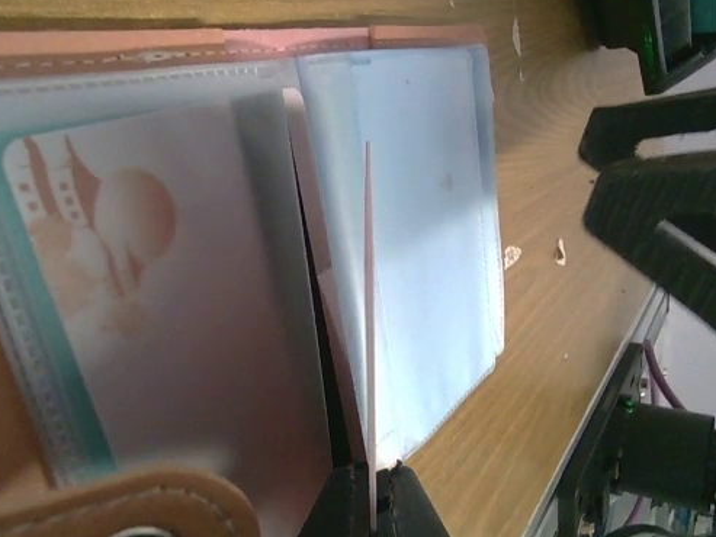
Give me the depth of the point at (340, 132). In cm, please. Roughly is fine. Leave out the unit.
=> 12
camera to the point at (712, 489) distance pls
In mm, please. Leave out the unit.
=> 326
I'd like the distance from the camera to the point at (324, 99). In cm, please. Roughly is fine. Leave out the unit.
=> 11
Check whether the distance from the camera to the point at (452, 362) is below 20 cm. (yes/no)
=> yes
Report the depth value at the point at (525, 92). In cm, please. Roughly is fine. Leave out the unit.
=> 22
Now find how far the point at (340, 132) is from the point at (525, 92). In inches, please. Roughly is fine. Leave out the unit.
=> 5
